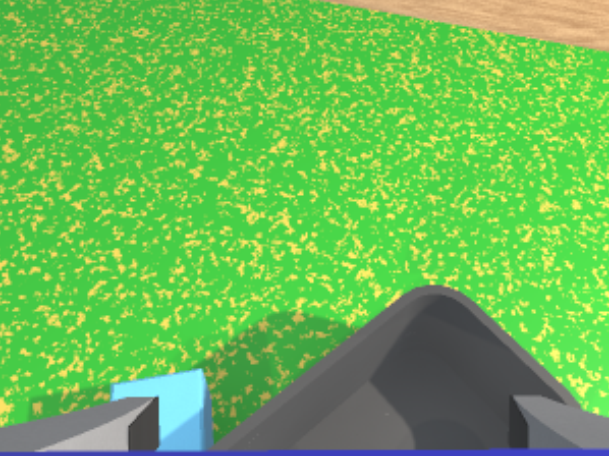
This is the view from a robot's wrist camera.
Seen from the camera, the point at (3, 283) lies at a depth of 12.7 inches.
Between the point at (284, 440) and the point at (218, 76), the greater distance from the camera belongs to the point at (218, 76).
From where the picture was taken, the point at (23, 127) is about 15.0 inches away.
The actual distance between the point at (121, 123) and the point at (3, 283) is close to 4.5 inches.
A straight line from the point at (159, 188) to the point at (237, 353) would be 4.3 inches long.
The point at (159, 188) has a depth from the camera of 13.9 inches.
